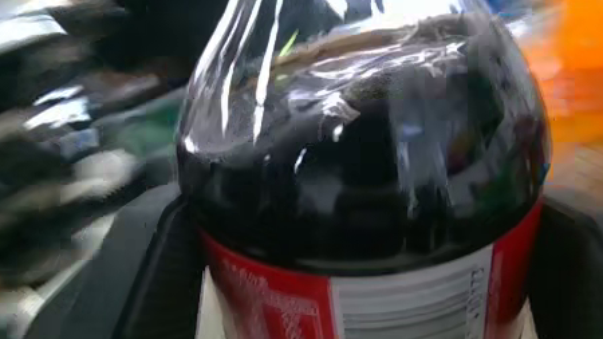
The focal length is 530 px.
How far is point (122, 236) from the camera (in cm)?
7.2
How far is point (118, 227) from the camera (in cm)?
7.4
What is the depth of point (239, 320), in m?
0.078
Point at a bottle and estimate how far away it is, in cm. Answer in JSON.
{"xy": [395, 318], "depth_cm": 6.8}
